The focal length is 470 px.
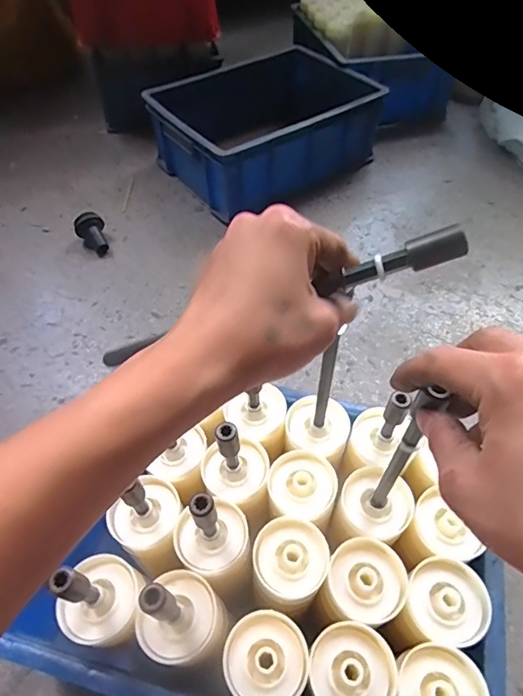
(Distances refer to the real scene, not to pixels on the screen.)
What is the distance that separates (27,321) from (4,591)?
64.0 cm

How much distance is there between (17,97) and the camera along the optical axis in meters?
1.153

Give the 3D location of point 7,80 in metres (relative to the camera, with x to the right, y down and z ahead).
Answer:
(-0.610, -0.643, 1.139)

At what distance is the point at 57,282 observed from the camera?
0.803m

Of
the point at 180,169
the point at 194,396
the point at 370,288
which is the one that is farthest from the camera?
the point at 180,169

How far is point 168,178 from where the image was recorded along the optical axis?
100.9cm

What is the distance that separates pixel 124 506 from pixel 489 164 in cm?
101.3

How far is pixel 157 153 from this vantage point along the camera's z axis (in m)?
1.033

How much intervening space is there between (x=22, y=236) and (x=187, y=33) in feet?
2.020

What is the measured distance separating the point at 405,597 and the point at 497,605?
0.284 feet

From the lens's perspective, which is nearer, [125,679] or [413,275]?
[125,679]

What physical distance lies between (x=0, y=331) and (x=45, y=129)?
675 mm

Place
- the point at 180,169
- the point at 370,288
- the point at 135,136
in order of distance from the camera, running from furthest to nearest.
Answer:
1. the point at 135,136
2. the point at 180,169
3. the point at 370,288

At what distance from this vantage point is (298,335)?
22.9cm

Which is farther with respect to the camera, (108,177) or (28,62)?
(28,62)

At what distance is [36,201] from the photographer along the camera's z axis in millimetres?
977

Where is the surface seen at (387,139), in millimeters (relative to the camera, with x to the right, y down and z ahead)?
(293, -485, 1103)

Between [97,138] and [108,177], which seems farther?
[97,138]

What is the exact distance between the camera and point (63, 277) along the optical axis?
0.807 m

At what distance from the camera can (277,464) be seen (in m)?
0.425

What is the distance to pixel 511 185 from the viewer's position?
3.184ft

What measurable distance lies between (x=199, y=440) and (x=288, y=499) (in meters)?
0.096

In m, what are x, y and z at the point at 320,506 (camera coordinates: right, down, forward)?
(0.051, 0.138, 0.411)
